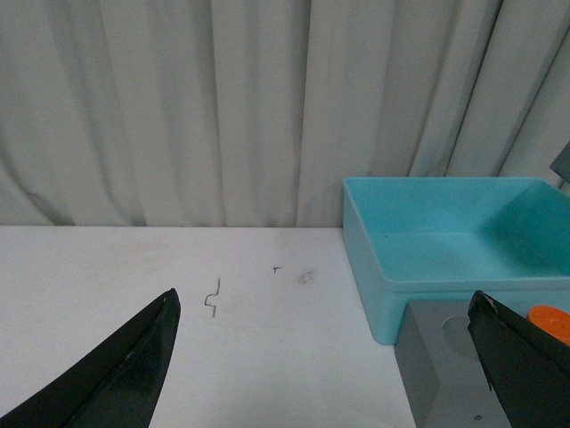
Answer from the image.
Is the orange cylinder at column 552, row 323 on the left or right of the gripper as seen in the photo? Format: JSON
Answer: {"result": "right"}
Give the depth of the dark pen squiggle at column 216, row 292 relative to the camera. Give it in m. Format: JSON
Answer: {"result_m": 0.468}
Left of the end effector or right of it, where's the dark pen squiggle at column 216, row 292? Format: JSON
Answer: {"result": "left"}
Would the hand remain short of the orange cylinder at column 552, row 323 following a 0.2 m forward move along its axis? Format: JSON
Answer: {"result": false}
